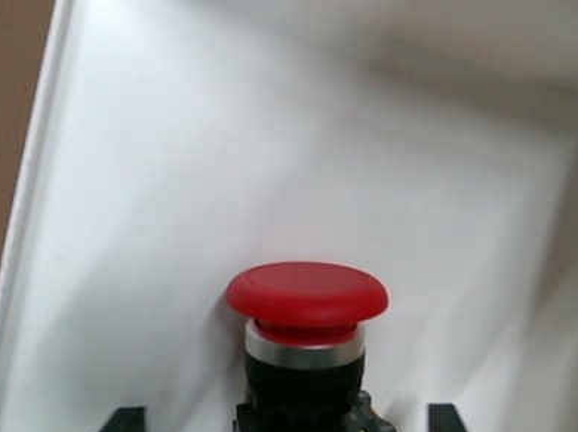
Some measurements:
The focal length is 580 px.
Query: wrist view, fingers at the button at column 304, row 346, up or down? Answer in a sentence.
Result: To be aimed dead at the button at column 304, row 346, I should move in my camera view up.
Query: How far left/right must the TCP travel to sit in line with the button at column 304, row 346? Answer in a sentence.
Result: Seen from the wrist camera, the button at column 304, row 346 is offset from the fingertips by 0.6 centimetres right.
Query: So how far away from us is the button at column 304, row 346 in this picture? Answer in a sentence.
Result: The button at column 304, row 346 is at a depth of 12.7 centimetres.
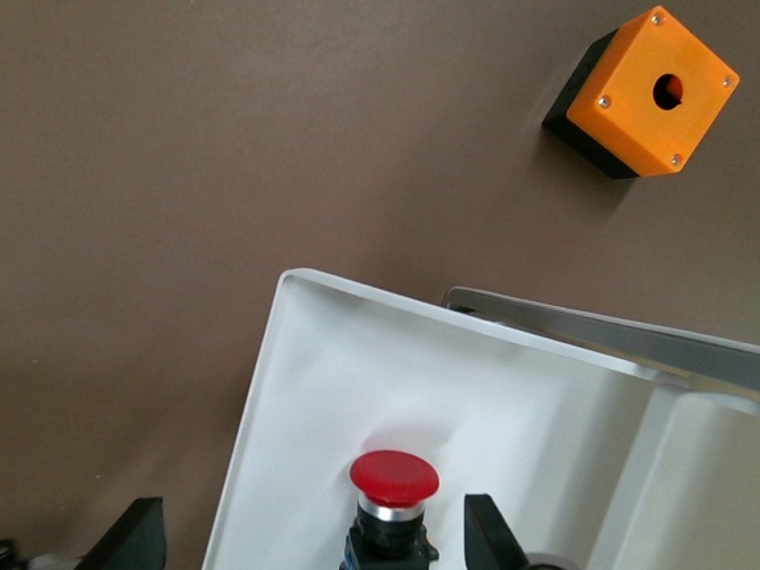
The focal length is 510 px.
Query: wrist view, fingers at the button at column 393, row 531, up or down? Answer in a sentence.
Result: To be aimed dead at the button at column 393, row 531, I should move in my camera view down.
Query: How far left/right must the TCP travel to sit in line with the drawer at column 306, row 397? Answer in a sentence.
Result: Seen from the wrist camera, the drawer at column 306, row 397 is offset from the fingertips by 0.7 centimetres left.
Query: So how far away from us is the button at column 393, row 531 in this picture? Answer in a sentence.
Result: The button at column 393, row 531 is at a depth of 21.3 centimetres.
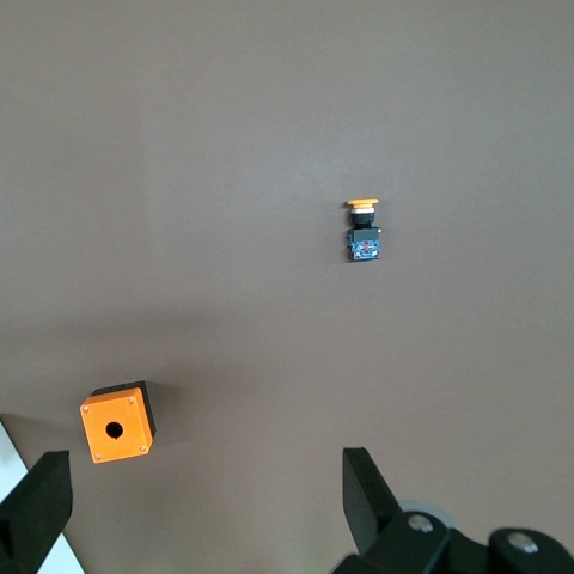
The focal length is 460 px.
Query: How far left/right must the TCP travel to sit in line with the orange cube at column 117, row 422? Answer in a sentence.
Result: Seen from the wrist camera, the orange cube at column 117, row 422 is offset from the fingertips by 13.3 centimetres left.
Query: So how far away from us is the orange cube at column 117, row 422 in this picture? Answer in a sentence.
Result: The orange cube at column 117, row 422 is at a depth of 57.0 centimetres.
